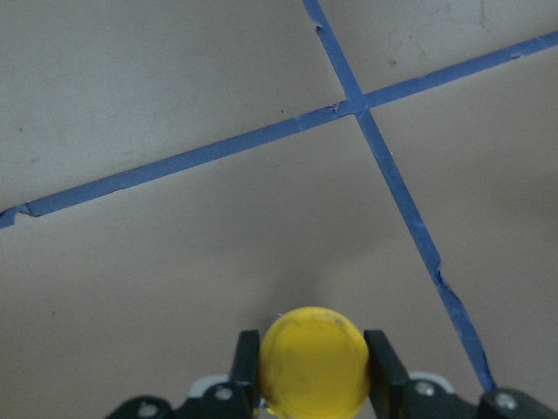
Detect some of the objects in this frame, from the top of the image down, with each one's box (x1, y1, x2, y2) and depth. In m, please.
1. blue tape: [303, 0, 495, 392], 0.214 m
2. blue tape: [365, 31, 558, 108], 0.254 m
3. blue tape: [0, 100, 354, 228], 0.224 m

